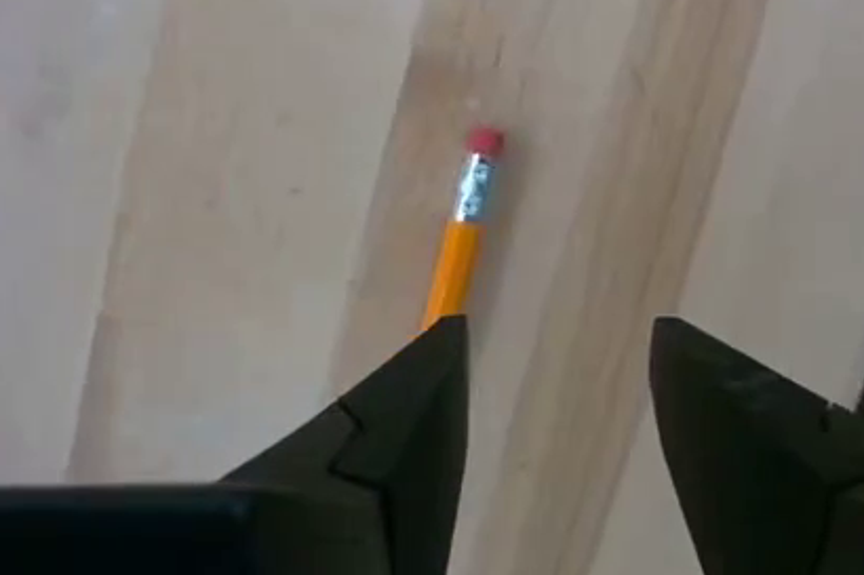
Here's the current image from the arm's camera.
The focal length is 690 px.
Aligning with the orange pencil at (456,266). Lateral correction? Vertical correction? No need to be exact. 19 mm to the left, 1 mm up.
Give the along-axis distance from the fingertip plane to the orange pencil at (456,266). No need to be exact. 30 mm.
